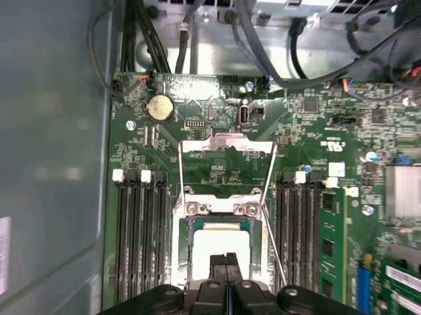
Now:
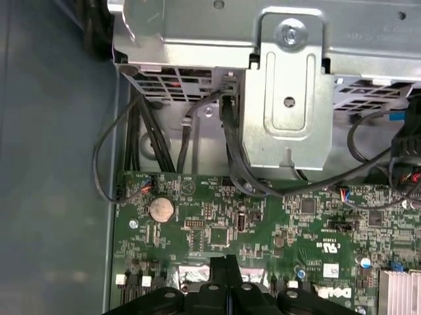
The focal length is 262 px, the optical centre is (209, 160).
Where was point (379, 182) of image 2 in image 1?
[380, 81]
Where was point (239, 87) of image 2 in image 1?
out of view
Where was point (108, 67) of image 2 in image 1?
out of view
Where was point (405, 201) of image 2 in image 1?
[406, 99]
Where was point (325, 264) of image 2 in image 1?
[330, 163]
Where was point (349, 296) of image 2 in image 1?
[356, 195]
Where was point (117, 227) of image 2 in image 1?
[113, 129]
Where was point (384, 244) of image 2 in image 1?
[388, 142]
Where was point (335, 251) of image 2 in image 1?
[339, 149]
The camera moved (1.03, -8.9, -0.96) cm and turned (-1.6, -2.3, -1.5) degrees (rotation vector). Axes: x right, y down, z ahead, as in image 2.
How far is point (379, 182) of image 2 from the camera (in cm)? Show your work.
In image 1: (380, 81)
Lens distortion: small
Corrected for the turn = (380, 81) rotated by (1.6, 2.3, 1.5) degrees = (399, 75)
Shift in y = 75 - 182 = -107 px
Pixels from centre = 75 - 160 = -85 px
Depth = (focal length × move down - pixels from centre × move ahead) / shift = (262 × (-8.9) - (-85) × (-0.96)) / (-107) = (-2331.8 - 81.6) / (-107) = -2413.4 / (-107) = 22.6 cm
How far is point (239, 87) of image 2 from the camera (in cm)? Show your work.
In image 1: out of view, so can't triangulate
Depth ≈ 15.2 cm
